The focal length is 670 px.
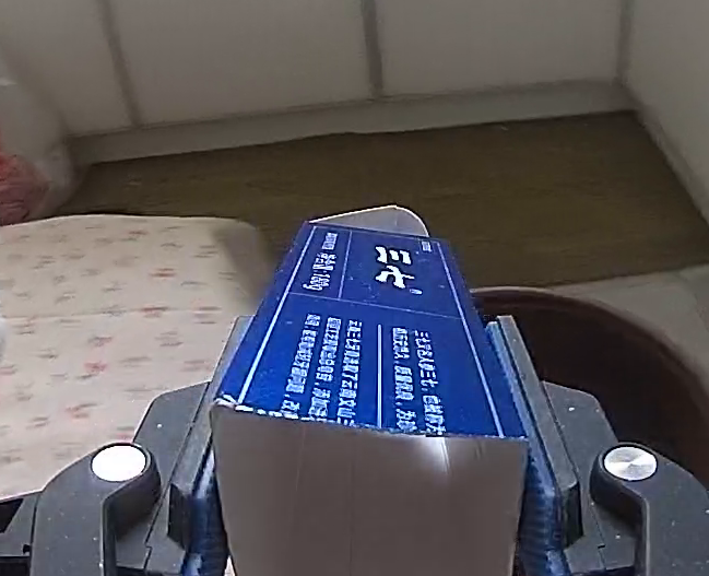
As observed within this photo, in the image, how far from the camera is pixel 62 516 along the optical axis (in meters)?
0.070

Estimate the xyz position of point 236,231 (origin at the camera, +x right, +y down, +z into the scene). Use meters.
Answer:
(-0.121, -0.057, 0.683)

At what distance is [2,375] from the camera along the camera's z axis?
0.448 m

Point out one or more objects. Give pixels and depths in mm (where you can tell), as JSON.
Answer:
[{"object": "brown trash bin", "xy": [664, 366], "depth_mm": 366}, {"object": "blue carton box", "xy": [380, 377]}]

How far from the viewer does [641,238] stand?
0.845 m

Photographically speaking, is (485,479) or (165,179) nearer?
(485,479)

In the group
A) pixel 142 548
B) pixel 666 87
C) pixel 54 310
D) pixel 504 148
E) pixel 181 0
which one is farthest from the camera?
pixel 504 148

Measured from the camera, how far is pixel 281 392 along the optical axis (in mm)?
83

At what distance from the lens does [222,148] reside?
3.615ft

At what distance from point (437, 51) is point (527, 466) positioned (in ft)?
3.165

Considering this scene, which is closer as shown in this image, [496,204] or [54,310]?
[54,310]

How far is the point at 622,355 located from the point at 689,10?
54.9cm

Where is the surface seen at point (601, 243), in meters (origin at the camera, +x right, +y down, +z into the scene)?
(0.326, -0.053, 0.852)

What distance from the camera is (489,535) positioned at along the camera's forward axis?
0.081m

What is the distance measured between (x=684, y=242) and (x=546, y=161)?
25.8cm

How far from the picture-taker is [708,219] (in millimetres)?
836

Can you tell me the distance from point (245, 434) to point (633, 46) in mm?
1029

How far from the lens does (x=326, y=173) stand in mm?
1032
